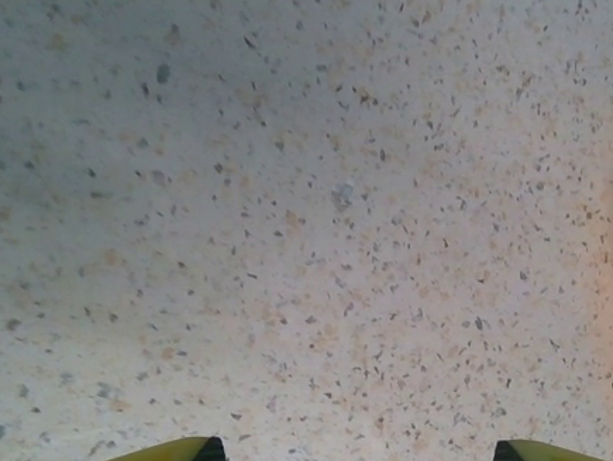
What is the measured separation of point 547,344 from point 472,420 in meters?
0.044

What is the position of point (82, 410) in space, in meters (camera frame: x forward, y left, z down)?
(0.154, 0.062, 0.050)

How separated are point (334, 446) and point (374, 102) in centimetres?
11.5

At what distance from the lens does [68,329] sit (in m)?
0.152

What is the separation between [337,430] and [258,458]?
1.09 inches

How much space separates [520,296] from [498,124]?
0.216ft

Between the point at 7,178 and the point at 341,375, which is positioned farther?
the point at 341,375

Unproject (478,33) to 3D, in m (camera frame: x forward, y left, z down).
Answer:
(0.192, -0.061, -0.069)

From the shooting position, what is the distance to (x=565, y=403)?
0.713 feet

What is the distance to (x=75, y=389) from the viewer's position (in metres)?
0.154

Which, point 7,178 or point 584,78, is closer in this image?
point 7,178

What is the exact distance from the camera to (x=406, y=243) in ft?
0.614

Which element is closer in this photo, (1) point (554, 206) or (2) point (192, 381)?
(2) point (192, 381)

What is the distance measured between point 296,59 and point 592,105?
0.124m

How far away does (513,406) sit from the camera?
0.682ft

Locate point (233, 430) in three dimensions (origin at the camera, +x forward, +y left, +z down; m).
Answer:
(0.169, 0.023, 0.062)

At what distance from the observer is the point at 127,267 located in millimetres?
157

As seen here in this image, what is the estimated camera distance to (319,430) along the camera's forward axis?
7.06 inches

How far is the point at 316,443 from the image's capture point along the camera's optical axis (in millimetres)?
179

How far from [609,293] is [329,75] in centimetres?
15.1

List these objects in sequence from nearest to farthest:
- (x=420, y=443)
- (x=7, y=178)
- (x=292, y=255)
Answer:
(x=7, y=178), (x=292, y=255), (x=420, y=443)

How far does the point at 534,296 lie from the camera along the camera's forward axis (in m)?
0.208

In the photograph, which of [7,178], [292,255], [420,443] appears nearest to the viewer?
[7,178]
